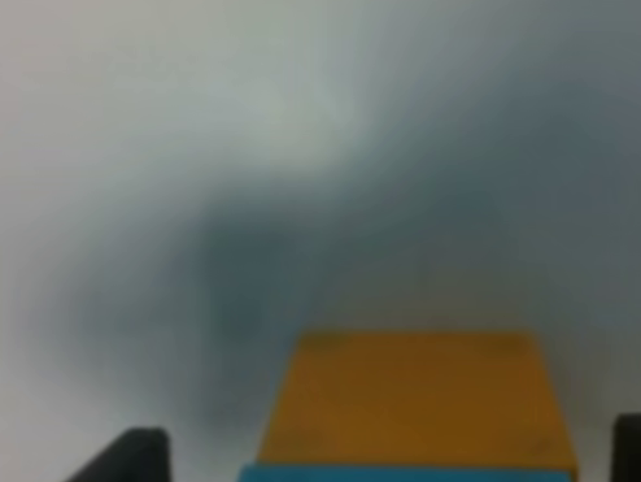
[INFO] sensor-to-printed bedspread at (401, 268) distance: not in the image
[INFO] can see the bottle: false
